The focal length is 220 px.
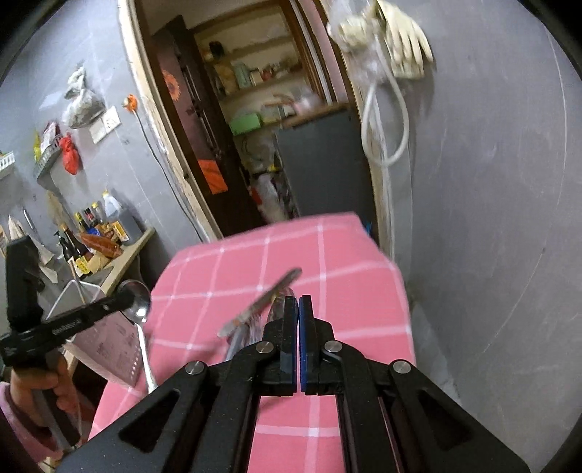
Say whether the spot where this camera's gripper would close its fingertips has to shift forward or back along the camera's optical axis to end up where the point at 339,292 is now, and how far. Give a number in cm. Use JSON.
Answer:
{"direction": "forward", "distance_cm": 15.4}

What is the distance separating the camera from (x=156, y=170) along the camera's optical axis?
0.695m

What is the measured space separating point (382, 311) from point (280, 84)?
2.020 meters

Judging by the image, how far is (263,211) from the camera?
1.754m

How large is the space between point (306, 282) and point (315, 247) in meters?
0.070

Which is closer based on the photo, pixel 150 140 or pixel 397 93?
pixel 397 93

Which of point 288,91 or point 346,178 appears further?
point 288,91

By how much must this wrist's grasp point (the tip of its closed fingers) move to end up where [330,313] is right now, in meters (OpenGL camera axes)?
(0.045, -0.046, -0.131)

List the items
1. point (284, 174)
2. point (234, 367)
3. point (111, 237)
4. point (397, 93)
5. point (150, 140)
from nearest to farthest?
1. point (234, 367)
2. point (397, 93)
3. point (150, 140)
4. point (111, 237)
5. point (284, 174)

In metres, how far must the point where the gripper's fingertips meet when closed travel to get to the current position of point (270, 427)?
0.152

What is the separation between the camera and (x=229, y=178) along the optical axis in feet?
4.969

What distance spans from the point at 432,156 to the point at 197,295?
0.723 m

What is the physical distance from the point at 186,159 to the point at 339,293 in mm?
767

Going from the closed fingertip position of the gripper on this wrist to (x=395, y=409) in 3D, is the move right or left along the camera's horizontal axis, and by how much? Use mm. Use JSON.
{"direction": "right", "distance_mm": 33}

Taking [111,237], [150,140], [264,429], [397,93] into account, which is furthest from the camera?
[111,237]

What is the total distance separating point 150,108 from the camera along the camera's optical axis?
1.857ft

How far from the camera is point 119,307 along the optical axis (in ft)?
0.571

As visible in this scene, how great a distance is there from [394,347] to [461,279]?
1.855 feet

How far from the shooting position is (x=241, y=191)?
1603 mm

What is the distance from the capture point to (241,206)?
1632 mm

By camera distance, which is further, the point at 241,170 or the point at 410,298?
the point at 241,170

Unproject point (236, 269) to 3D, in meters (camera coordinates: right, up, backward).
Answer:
(-0.101, -0.043, -0.396)

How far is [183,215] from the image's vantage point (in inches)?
31.88

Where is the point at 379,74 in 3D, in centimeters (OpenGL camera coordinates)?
(23.7, 46.4, -44.3)

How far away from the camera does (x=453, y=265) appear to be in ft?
1.957

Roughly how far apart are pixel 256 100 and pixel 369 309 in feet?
6.540

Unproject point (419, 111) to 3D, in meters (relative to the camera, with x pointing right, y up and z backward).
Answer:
(0.384, 0.403, -0.503)
